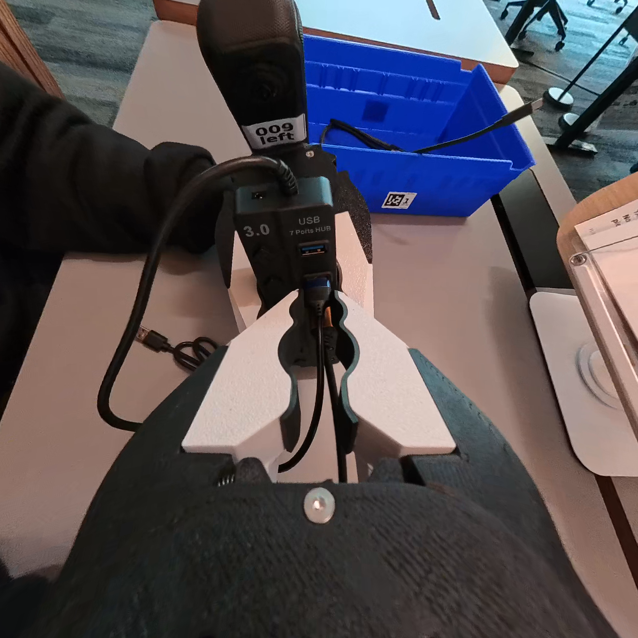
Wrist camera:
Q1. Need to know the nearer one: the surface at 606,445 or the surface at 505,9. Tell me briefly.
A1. The surface at 606,445 is closer.

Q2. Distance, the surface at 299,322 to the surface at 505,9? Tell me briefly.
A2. My estimate is 4338 millimetres.

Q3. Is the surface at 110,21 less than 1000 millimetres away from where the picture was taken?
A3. No

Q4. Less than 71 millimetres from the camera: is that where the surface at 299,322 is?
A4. No

